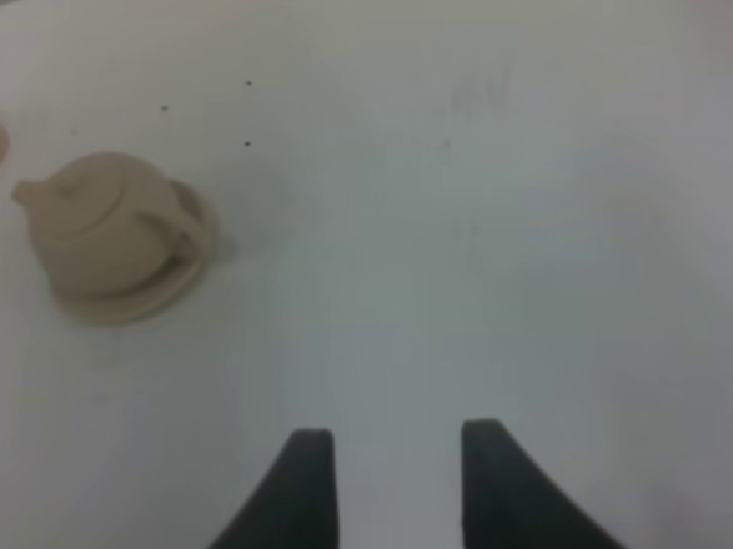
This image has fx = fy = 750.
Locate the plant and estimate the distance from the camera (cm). not in frame
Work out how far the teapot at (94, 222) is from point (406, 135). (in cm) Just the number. 20.0
